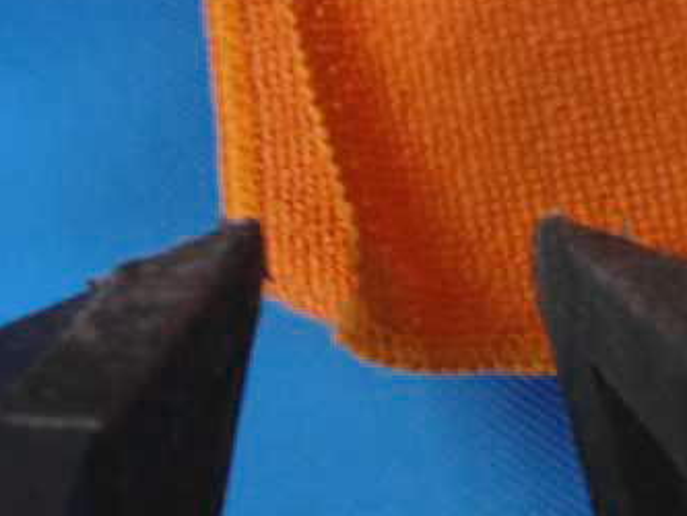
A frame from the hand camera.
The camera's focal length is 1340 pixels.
Input: Is the spot at (335, 331) in excess of 10 cm from the lens? Return JSON.
Output: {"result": true}
Input: What's the range from the camera to the spot at (159, 141) (centimetres)? Return JSON.
Output: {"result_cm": 19.7}
Input: am i right that the spot at (306, 182) is further from camera than the spot at (615, 444)
Return JSON.
Output: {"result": true}
Input: Give me the range from the camera to the spot at (397, 89). In centimetres, please. Return JSON.
Output: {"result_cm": 18.6}
Input: dist the spot at (397, 89) to the spot at (615, 444) (centimetres)? Return JSON.
Output: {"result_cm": 6.7}
Input: Less than 30 cm from the camera: is that where the spot at (430, 223) is? Return JSON.
Output: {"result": true}
Input: I'd like the distance from the camera to the spot at (661, 118). In centimetres, please. Return JSON.
Output: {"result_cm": 17.6}
Input: Estimate how far the spot at (430, 223) lies from the spot at (159, 141) in the physical scene. In centimetres, please. Return JSON.
Output: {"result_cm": 4.3}
